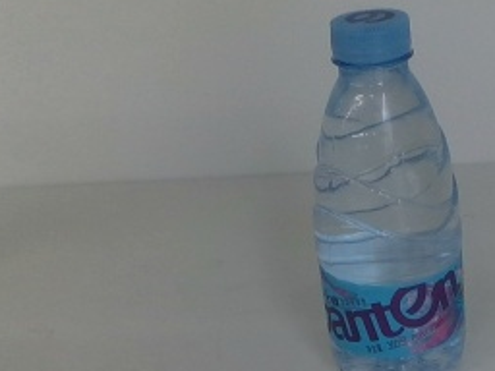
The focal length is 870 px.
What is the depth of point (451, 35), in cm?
59.1
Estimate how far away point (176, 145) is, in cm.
66.0
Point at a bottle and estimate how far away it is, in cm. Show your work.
Position in the image: (385, 215)
Edges: (314, 208), (456, 193)
Size in the image = √((456 − 314)² + (208 − 193)²) = 143 px
Physical size ≈ 6.0 cm
Depth = focal length × physical size / size in the image = 870 × 6.0 / 143 = 36.5 cm
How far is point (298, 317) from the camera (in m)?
0.479
